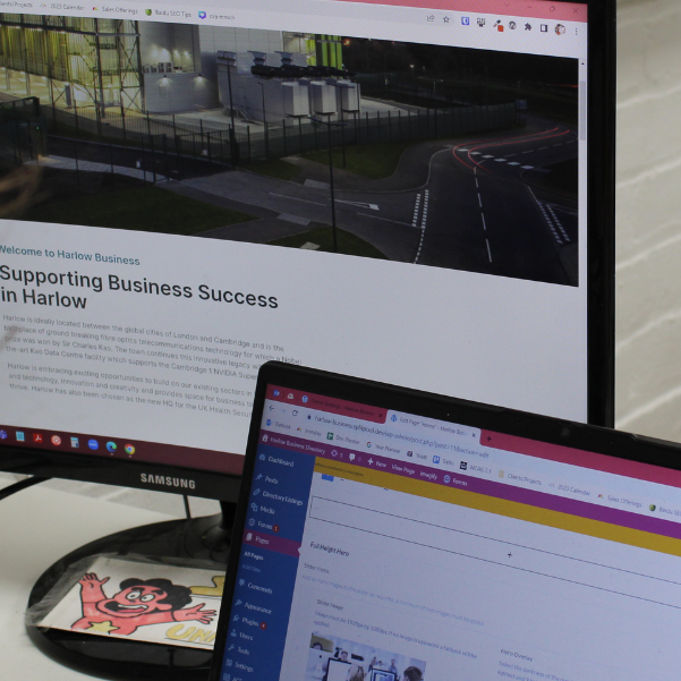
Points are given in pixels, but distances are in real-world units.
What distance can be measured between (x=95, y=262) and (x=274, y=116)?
17cm

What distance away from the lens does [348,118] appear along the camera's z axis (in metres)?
0.74

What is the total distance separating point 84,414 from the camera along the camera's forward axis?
85 cm

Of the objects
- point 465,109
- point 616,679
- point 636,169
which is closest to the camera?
point 616,679

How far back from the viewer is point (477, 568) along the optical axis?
2.05ft

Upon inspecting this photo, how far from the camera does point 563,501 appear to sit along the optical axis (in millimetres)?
608

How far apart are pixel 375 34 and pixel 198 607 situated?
16.4 inches

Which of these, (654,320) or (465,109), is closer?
(465,109)

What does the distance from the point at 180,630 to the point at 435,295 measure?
29 cm

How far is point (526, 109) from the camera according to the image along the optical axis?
696 mm

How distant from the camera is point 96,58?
0.78 metres

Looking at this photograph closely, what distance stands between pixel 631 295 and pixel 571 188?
3.56 ft

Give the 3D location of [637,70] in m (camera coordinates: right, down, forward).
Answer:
(0.41, -0.37, 1.65)

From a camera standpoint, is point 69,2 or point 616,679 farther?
point 69,2

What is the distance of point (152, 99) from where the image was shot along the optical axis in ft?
2.53

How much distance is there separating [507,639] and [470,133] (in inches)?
11.4

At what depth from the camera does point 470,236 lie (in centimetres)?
74

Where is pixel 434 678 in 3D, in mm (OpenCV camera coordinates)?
(49, 174, 628)

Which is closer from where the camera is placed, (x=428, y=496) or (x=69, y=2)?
(x=428, y=496)

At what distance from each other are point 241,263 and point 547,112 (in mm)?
224

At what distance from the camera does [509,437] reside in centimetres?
62

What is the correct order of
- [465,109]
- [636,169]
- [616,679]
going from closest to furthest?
[616,679] → [465,109] → [636,169]

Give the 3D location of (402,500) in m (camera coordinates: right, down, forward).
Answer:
(0.03, 0.08, 0.64)
